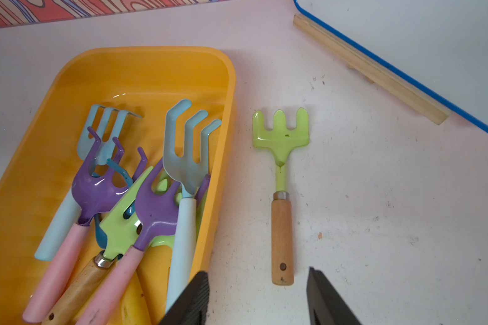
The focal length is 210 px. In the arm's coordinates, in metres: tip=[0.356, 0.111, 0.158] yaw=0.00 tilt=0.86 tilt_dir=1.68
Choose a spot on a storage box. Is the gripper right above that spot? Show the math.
Storage box: at (153, 50)
Going straight down, the gripper lands at: (277, 267)
Gap right in the image: about -0.151 m
Gap up in the image: about 0.237 m
Image right, in the arm's axes = (cos(yaw), sin(yaw)) = (cos(0.00), sin(0.00)) = (1.000, 0.000)
Image up, in the arm's axes = (-sin(yaw), cos(yaw)) = (0.000, 1.000)
Move = gap right * image right + gap up * image up = -0.151 * (1.000, 0.000) + 0.237 * (0.000, 1.000) = (-0.151, 0.237) m
New position = tip + move = (0.356, 0.111) + (-0.151, 0.237) = (0.205, 0.348) m
Distance to move = sqrt((-0.151)^2 + 0.237^2) = 0.281 m
Lined up (within 0.02 m)? 0.281 >= 0.02, so no
